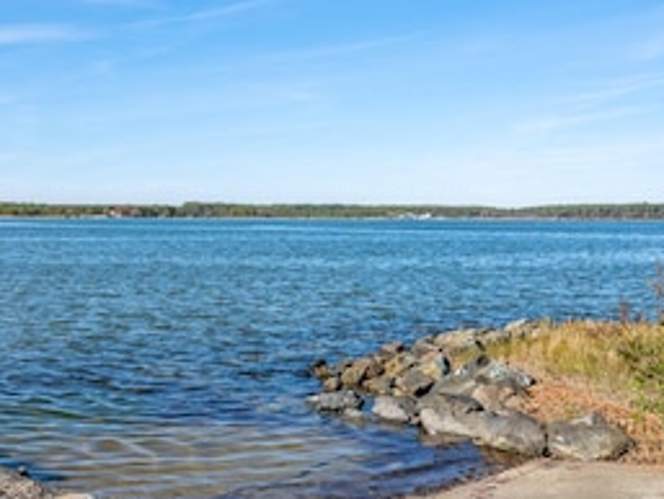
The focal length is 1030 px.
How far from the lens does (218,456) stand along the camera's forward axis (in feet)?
37.4

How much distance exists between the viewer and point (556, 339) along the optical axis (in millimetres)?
17707

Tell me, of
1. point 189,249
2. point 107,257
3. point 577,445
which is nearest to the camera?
point 577,445

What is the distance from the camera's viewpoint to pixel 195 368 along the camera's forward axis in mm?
17568

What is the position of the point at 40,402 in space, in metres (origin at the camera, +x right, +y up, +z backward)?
(-4.02, -2.11, -13.85)

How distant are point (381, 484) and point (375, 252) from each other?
201 ft

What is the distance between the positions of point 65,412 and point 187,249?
59.6 meters

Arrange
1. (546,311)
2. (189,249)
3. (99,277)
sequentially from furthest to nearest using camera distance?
(189,249)
(99,277)
(546,311)

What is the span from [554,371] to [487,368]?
3.70ft

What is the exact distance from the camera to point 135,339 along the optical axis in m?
20.7

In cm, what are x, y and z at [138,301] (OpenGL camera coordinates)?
(-571, -153, -2974)

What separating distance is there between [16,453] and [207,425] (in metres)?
2.77

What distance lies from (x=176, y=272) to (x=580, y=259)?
28.5 meters

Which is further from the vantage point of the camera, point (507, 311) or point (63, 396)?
point (507, 311)

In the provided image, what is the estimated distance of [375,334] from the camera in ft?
77.7

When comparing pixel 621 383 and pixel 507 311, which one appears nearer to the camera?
pixel 621 383

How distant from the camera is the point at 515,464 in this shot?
11510 millimetres

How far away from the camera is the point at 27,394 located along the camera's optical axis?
47.1 ft

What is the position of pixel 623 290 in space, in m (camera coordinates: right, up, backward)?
(10.18, -1.43, -37.96)

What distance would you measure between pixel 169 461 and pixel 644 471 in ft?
15.4

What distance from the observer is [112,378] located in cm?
1598

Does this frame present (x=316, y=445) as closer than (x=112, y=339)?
Yes

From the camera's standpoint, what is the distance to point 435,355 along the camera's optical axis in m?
17.9
